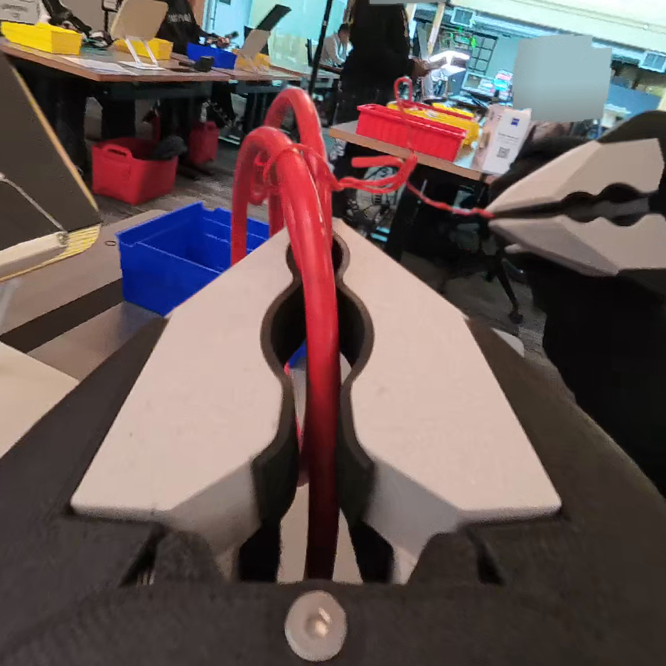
Question: Please compare point (621, 304) and point (121, 500) and say which is nearer to the camera.
Answer: point (121, 500)

Question: What distance is point (258, 49) from the camera at?
Answer: 3506 mm

Question: Order point (510, 391) and point (557, 171) by distance to the camera: which is closest?
Answer: point (510, 391)

